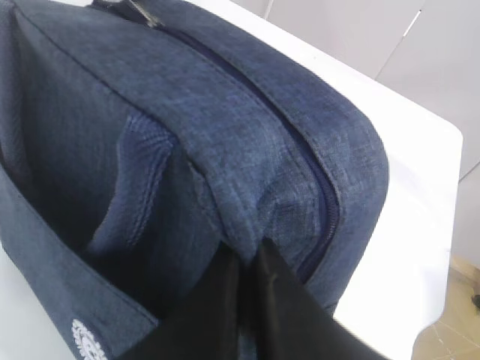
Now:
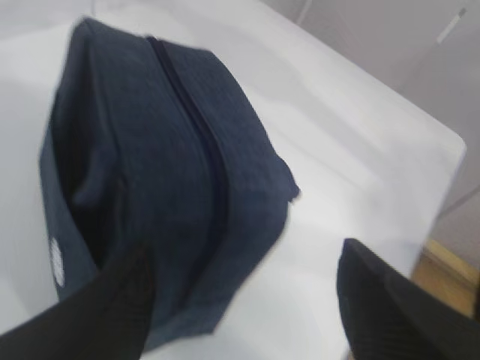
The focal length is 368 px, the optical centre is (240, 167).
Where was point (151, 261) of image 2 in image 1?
on the gripper
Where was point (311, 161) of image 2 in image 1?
hidden
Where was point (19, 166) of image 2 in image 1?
out of view
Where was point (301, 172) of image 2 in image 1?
hidden
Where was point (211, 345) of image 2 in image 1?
out of view
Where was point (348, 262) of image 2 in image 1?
on the gripper
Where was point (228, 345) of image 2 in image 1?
out of view
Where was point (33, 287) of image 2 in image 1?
out of view
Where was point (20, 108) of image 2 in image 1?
out of view
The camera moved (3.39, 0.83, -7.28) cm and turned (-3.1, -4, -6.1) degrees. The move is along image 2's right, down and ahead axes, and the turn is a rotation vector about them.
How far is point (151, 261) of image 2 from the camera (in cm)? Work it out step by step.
In image 1: it moves with the camera, so can't triangulate
Depth ≈ 11.3 cm
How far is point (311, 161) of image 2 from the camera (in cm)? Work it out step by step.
In image 1: hidden, so can't triangulate
Depth ≈ 50.5 cm
